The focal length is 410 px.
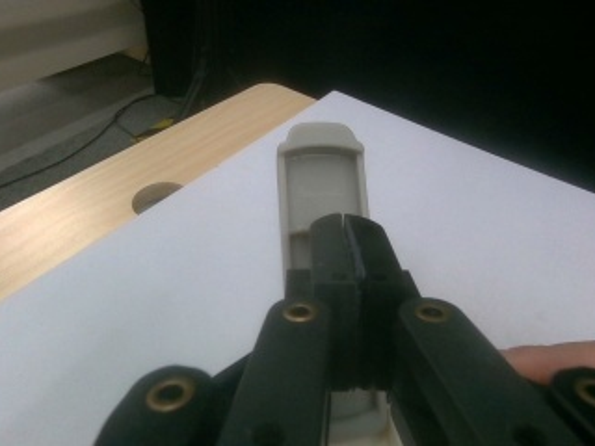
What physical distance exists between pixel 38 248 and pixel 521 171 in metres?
0.43

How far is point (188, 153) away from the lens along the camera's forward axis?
40.2 centimetres

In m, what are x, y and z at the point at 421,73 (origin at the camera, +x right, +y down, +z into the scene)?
(0.203, -0.245, 0.657)

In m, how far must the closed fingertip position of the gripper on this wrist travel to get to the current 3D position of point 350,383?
0.04

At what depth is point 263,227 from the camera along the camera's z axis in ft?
1.02

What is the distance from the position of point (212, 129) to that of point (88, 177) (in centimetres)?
13.5

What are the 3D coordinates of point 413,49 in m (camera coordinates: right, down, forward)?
(0.187, -0.280, 0.645)

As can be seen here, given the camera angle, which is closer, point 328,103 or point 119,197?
point 119,197

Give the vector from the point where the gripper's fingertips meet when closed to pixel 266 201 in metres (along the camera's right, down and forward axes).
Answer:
(-0.036, -0.025, 0.218)

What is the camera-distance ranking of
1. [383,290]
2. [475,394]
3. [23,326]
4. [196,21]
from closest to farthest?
[475,394], [383,290], [23,326], [196,21]

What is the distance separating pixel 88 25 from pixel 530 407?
160.6 centimetres

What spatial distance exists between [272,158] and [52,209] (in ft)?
0.62

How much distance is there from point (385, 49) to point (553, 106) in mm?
272

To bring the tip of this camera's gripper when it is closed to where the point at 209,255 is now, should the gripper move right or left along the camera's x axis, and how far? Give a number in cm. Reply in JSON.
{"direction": "left", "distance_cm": 7.3}

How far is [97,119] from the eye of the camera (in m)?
1.56

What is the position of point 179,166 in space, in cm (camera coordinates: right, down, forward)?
(-11.3, -5.4, 38.7)

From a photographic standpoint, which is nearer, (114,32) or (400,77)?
(400,77)

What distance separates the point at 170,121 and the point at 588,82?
1403 mm

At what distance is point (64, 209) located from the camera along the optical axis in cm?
33.5

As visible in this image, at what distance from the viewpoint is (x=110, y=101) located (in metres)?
1.65

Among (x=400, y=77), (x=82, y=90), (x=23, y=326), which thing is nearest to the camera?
(x=23, y=326)

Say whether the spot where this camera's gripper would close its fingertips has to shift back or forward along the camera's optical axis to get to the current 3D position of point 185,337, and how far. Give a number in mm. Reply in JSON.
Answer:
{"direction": "forward", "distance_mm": 127}

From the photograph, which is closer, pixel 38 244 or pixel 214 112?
pixel 38 244

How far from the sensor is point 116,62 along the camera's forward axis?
1885 mm

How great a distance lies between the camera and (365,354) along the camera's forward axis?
83 mm

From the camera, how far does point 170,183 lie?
0.37 meters

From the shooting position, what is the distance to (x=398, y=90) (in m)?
0.69
